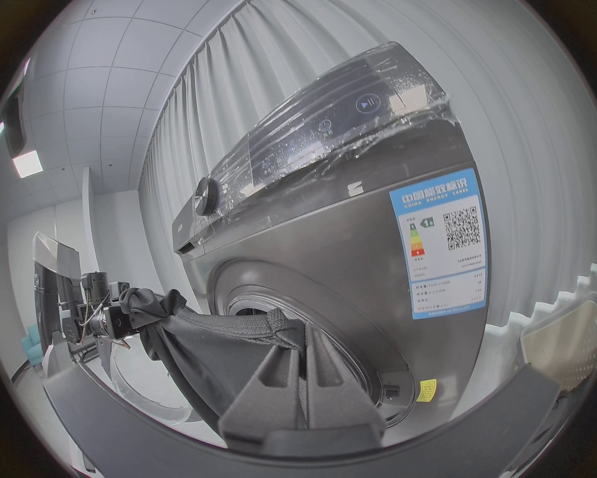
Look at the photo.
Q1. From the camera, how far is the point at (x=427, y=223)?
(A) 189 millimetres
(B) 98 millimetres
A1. B

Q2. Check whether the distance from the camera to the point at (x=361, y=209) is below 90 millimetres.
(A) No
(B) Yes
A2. A

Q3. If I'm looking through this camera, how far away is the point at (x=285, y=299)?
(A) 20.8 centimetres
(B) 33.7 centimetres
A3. A

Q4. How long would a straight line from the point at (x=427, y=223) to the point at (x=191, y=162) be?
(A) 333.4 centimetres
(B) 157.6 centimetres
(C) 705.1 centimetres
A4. B

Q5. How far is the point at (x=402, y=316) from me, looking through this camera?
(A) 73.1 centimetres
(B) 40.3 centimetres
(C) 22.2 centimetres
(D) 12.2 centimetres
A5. D

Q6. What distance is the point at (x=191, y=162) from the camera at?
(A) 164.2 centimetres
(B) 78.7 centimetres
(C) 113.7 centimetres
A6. C

